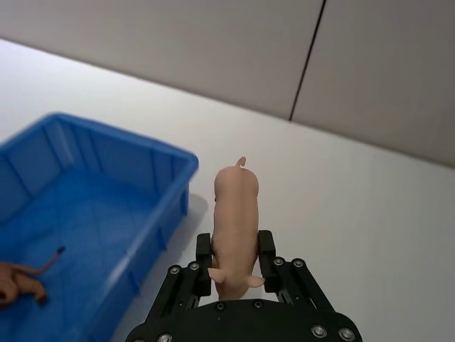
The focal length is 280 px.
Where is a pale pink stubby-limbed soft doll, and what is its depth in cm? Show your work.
Location: (234, 206)
Opposite edges: (213, 229), (258, 227)
Span in pixels = √((258 − 213)² + (229 − 227)²) = 45 px
Physical span ≈ 2.7 cm
Depth = focal length × physical span ÷ span in pixels = 280 × 2.7 ÷ 45 = 16.8 cm
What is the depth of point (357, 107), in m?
0.42
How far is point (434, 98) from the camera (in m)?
0.37
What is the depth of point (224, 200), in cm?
17.2
